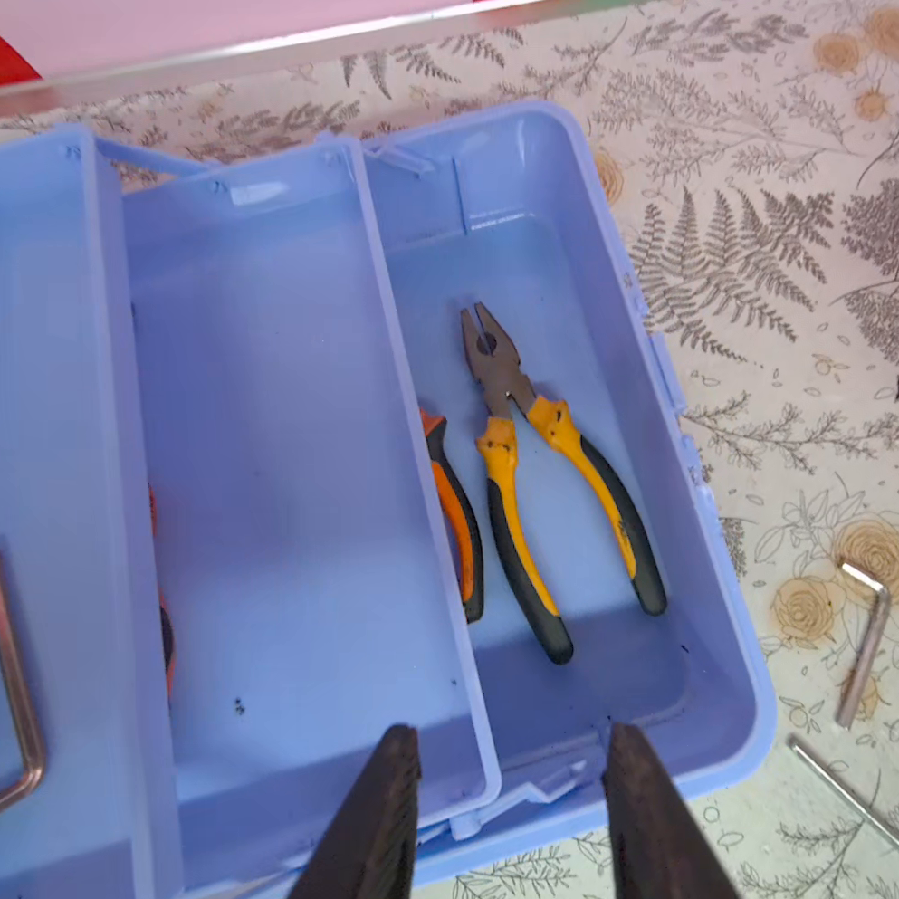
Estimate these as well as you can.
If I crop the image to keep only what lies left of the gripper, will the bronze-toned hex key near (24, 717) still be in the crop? yes
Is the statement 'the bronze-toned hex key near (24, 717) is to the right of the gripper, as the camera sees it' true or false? false
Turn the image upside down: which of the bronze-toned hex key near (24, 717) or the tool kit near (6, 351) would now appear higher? the bronze-toned hex key
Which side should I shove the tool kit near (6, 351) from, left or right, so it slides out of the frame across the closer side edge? right
